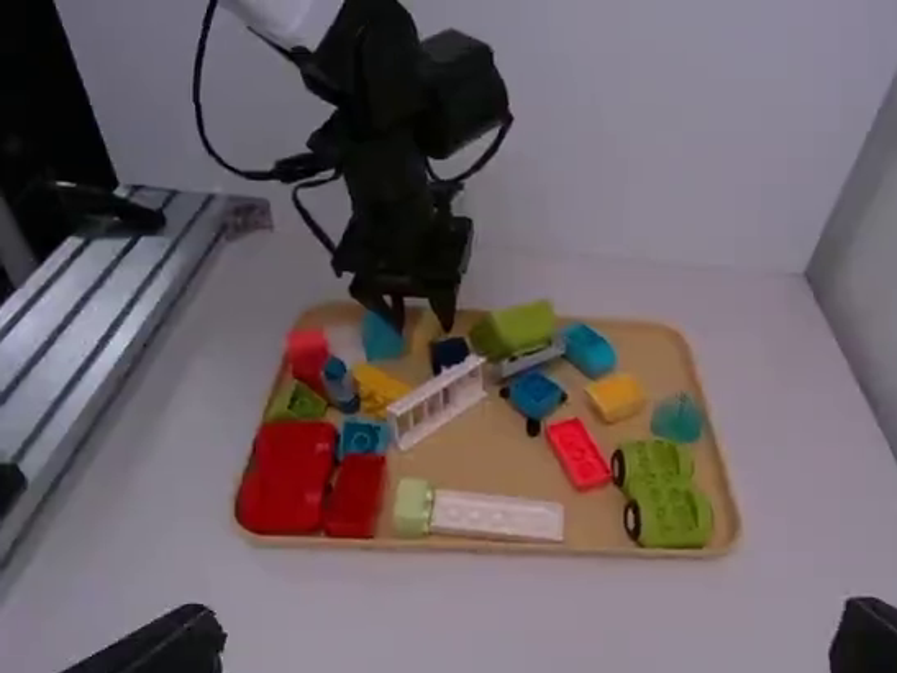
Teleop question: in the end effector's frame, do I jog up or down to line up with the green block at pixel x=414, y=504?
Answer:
down
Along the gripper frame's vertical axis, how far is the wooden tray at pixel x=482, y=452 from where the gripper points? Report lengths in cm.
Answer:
down 19.4 centimeters
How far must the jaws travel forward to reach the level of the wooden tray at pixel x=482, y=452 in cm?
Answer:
38.4 centimeters
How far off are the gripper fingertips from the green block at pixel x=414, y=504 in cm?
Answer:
36.3 centimeters
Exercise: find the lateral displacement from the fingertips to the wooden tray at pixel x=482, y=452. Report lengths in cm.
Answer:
left 3.8 centimeters
